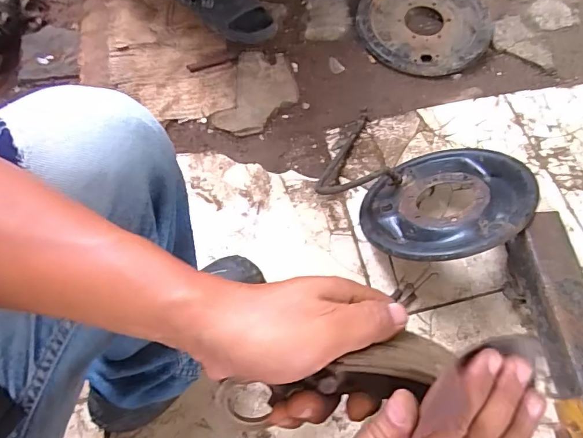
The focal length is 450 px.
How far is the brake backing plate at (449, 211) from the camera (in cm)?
70.9
